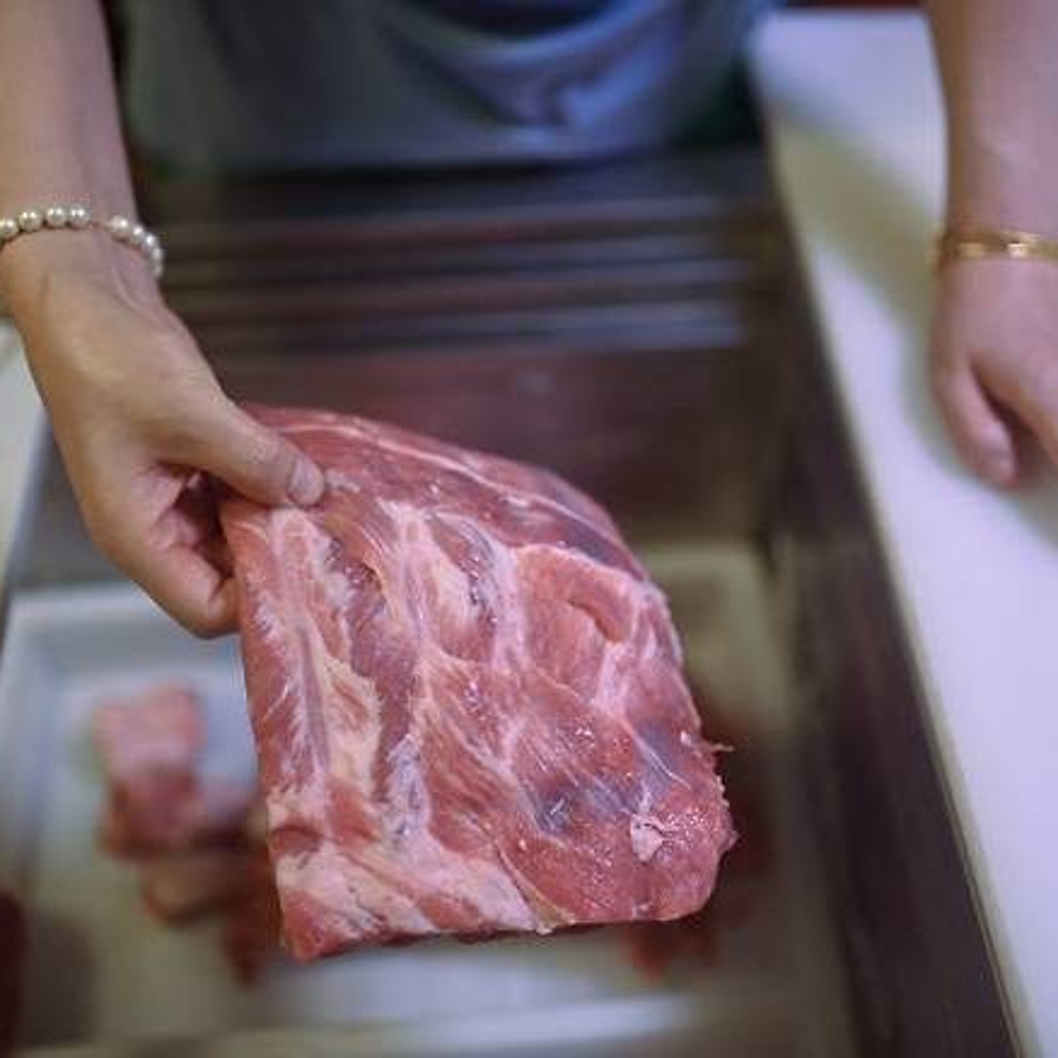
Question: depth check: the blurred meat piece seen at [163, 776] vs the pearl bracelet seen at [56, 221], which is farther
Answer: The blurred meat piece, I'd say.

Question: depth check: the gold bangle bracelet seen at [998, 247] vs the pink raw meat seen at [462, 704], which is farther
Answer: The gold bangle bracelet, I'd say.

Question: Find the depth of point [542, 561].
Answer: About 67.1 centimeters from the camera.

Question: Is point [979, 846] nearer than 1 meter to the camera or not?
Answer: Yes

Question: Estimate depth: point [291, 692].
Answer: That's 62.7 centimeters.

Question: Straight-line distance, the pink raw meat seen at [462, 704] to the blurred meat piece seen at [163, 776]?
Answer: That's roughly 26.4 centimeters.

